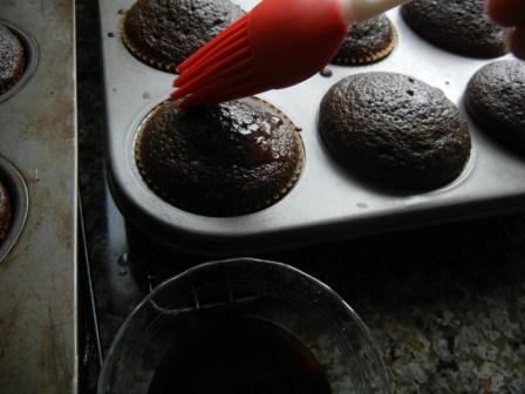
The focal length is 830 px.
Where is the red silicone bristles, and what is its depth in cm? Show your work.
Location: (216, 80)
Edge pixels: (171, 96), (249, 68)
Span in pixels = √((249 − 171)² + (96 − 68)²) = 83 px
True span ≈ 3.1 cm
Depth = focal length × true span ÷ span in pixels = 830 × 3.1 ÷ 83 = 31.0 cm
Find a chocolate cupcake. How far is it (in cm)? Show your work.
Location: (219, 156)
Edge pixels: (135, 155), (301, 157)
Span in pixels = √((301 − 135)² + (157 − 155)²) = 166 px
True span ≈ 6.7 cm
Depth = focal length × true span ÷ span in pixels = 830 × 6.7 ÷ 166 = 33.5 cm
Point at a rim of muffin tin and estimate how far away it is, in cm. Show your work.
Location: (144, 185)
Edge pixels: (128, 148), (304, 169)
Span in pixels = √((304 − 128)² + (169 − 148)²) = 177 px
True span ≈ 7.4 cm
Depth = focal length × true span ÷ span in pixels = 830 × 7.4 ÷ 177 = 34.7 cm
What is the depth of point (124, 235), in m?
0.351
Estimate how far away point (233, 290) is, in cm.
29.4
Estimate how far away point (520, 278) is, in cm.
36.5
